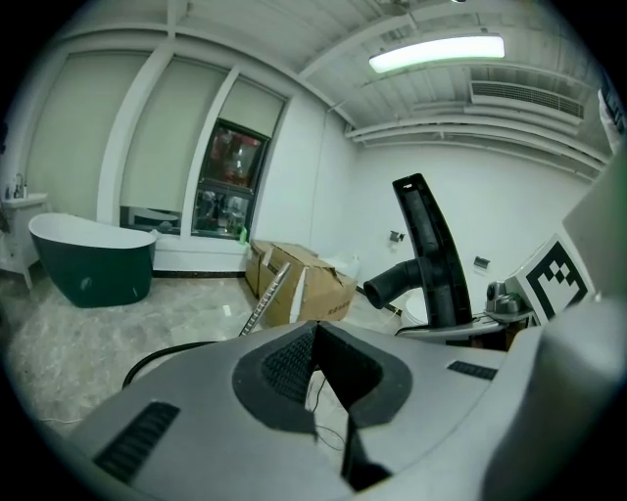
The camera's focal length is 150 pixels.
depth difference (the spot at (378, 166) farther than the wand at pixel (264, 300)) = 176cm
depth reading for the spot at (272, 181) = 168cm
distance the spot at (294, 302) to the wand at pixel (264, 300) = 56cm
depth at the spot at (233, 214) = 178cm
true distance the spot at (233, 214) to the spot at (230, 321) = 134cm
